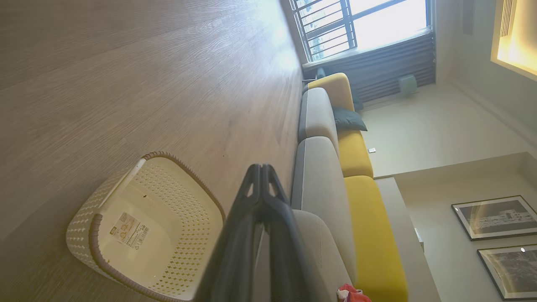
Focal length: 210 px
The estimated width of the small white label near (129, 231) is 0.075 metres.
